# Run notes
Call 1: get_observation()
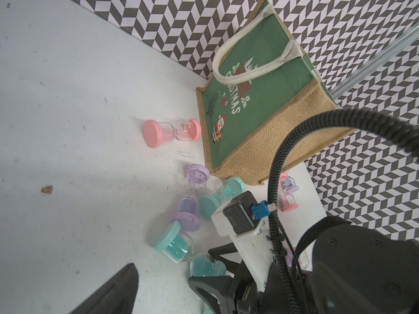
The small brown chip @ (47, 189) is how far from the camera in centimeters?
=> around 19.9 cm
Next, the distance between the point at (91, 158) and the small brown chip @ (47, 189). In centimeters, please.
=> around 5.7 cm
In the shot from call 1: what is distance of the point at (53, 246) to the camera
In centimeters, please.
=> around 18.1 cm
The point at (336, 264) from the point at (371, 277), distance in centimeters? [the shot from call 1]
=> around 1.8 cm
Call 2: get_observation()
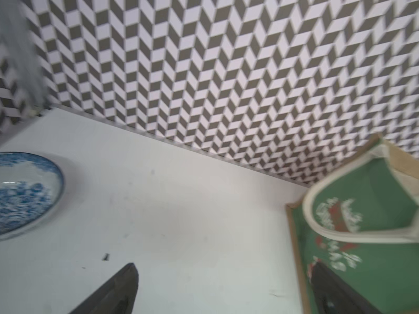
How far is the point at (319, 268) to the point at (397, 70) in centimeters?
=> around 45.9 cm
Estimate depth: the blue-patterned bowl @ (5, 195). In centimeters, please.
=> around 26.5 cm
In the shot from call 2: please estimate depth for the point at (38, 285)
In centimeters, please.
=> around 21.1 cm
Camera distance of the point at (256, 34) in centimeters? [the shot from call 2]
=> around 32.8 cm
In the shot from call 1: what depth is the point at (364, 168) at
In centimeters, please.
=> around 64.4 cm
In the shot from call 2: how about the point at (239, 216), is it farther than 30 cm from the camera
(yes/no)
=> yes
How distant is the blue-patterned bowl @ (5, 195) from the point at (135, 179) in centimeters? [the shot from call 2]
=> around 18.4 cm
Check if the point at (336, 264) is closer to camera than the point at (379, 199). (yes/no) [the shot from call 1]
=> yes
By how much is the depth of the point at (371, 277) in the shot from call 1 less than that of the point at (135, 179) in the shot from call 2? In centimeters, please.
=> 25.5 cm
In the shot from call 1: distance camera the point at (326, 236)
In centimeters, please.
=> around 12.8 cm
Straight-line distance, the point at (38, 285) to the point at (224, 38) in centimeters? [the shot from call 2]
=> around 44.5 cm
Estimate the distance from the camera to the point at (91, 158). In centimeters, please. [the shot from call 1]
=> around 24.1 cm
